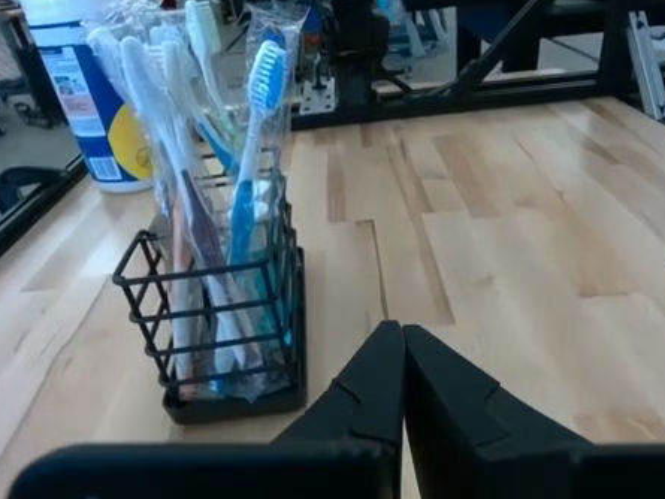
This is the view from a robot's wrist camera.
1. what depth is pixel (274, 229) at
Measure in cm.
20.5 cm
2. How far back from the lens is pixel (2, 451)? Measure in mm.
218 mm
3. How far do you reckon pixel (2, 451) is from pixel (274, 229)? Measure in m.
0.157 m
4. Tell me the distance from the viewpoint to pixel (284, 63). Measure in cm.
16.9 cm
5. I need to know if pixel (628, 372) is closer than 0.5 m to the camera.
yes
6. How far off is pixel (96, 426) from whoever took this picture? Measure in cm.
22.4 cm
